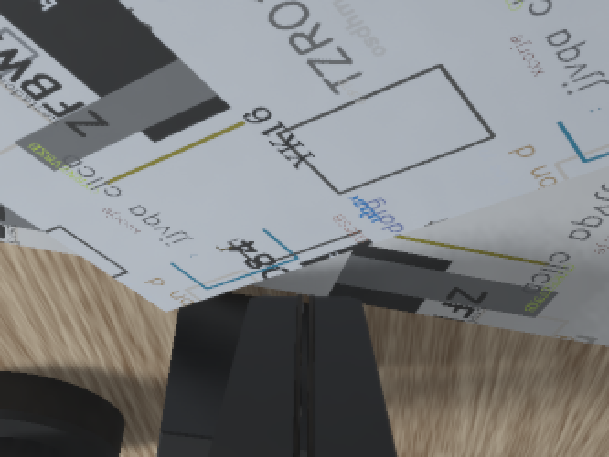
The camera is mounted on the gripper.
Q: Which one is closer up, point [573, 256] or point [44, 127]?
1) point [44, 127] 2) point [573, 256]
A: 1)
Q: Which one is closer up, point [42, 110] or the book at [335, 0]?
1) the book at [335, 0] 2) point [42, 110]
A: 1)
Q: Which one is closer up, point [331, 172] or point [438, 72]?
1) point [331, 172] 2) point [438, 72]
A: 2)
